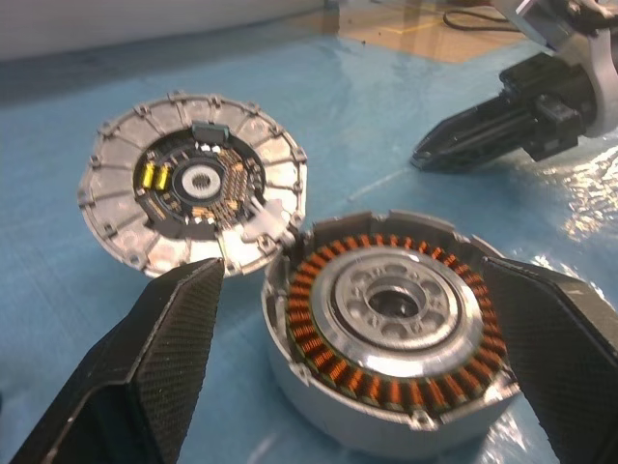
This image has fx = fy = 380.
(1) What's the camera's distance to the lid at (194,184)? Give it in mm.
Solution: 161 mm
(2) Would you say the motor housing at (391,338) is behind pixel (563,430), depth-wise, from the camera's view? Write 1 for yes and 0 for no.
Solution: 1
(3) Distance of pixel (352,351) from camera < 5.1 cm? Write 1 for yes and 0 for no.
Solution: 0
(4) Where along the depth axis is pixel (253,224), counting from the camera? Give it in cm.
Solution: 15 cm
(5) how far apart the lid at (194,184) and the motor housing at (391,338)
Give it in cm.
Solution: 10 cm
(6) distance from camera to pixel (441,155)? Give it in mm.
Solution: 258 mm
